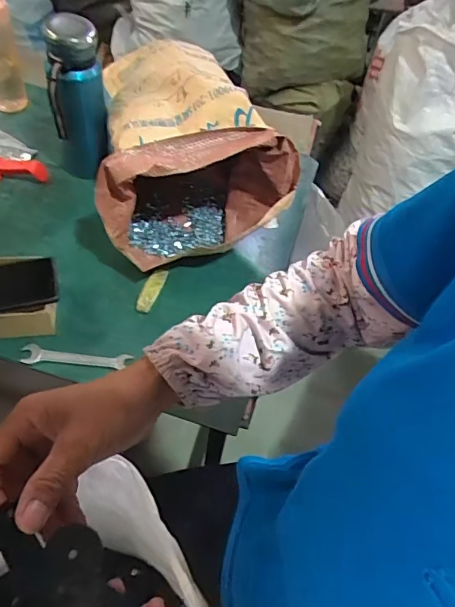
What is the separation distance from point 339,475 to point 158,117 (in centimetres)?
55.2

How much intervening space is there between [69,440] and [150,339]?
0.355 meters

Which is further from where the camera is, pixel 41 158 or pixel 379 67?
pixel 379 67

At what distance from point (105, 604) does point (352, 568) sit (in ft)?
0.521

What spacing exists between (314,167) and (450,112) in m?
0.475

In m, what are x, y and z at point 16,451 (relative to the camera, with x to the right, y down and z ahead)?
(-0.130, 0.091, 0.290)

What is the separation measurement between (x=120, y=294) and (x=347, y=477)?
49.0 cm

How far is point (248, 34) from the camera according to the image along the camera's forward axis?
4.564ft

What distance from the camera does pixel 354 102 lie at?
2.110m

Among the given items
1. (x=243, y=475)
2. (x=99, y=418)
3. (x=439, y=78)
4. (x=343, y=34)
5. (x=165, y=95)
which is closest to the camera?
(x=99, y=418)

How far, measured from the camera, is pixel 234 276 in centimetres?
74.3

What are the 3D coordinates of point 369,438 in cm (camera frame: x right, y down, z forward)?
(7.2, 6.9, 23.9)

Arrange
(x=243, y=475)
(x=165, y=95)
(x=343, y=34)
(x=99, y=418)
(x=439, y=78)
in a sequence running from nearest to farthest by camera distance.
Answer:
(x=99, y=418) < (x=243, y=475) < (x=165, y=95) < (x=439, y=78) < (x=343, y=34)

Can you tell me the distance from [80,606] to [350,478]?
0.605ft

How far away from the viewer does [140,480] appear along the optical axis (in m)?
0.465

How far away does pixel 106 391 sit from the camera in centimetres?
30.3

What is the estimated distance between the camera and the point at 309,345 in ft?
1.220

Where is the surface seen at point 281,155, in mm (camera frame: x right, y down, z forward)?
(74, -201, 640)

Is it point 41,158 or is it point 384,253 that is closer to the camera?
point 384,253

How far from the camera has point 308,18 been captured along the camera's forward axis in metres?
1.308

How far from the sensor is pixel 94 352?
60.4 centimetres

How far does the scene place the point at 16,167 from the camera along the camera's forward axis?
0.702m

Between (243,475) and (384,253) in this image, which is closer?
(384,253)
